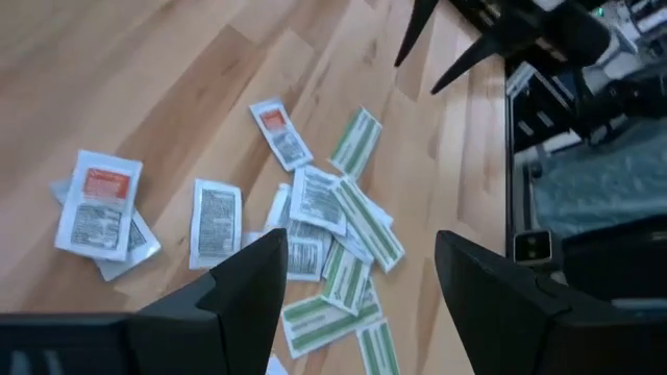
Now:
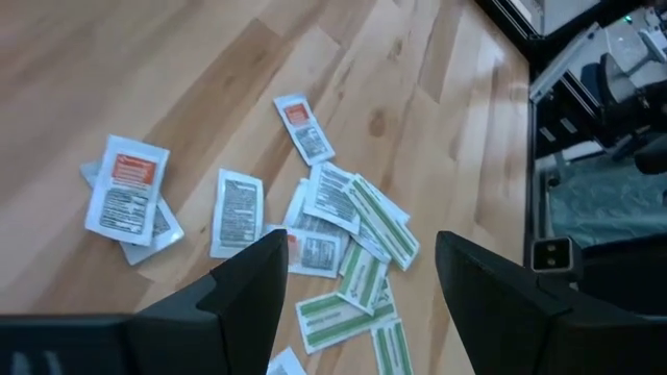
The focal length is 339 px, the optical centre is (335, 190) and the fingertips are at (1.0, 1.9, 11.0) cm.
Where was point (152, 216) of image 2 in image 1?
[127, 230]
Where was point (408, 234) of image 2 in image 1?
[390, 234]
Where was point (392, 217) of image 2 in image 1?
[376, 217]
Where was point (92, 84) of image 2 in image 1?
[58, 99]
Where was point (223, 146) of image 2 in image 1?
[198, 156]
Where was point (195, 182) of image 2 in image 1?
[171, 194]
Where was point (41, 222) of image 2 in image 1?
[7, 243]
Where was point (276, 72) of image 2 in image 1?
[250, 79]
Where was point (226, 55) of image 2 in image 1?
[196, 65]
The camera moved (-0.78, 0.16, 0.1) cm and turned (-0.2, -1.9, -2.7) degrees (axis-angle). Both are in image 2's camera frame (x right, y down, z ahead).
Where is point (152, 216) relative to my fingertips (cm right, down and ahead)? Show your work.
Match in image 1: (127, 230)
Lens distortion: small, but the shift is too small to rely on once the turn is undone
Estimated depth ≈ 20.1 cm
Right of the camera ≈ -11.0 cm
Down from the camera ≈ 1.6 cm
From the fingertips = (right, down, depth) - fingertips = (-11.0, 1.6, 20.1) - (1.0, 1.9, 11.0) = (-12.0, -0.3, 9.1) cm
Is that point where the fingertips would close? no
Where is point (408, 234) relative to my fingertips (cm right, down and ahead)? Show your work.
Match in image 1: (390, 234)
Lens distortion: small
Corrected for the turn = (390, 234) rotated by (0.2, 1.9, 2.7) degrees = (399, 236)
Disparity in x = 399 - 408 = -9 px, too small to triangulate
Estimated depth ≈ 30.8 cm
Right of the camera = (x - centre x) * depth / focal length = (408 - 335) * 30.8 / 339 = 6.6 cm
Down from the camera = (y - centre y) * depth / focal length = (234 - 190) * 30.8 / 339 = 4.0 cm
From the fingertips = (right, down, depth) - fingertips = (6.6, 4.0, 30.8) - (1.0, 1.9, 11.0) = (5.6, 2.1, 19.8) cm
Is that point where the fingertips would close? no
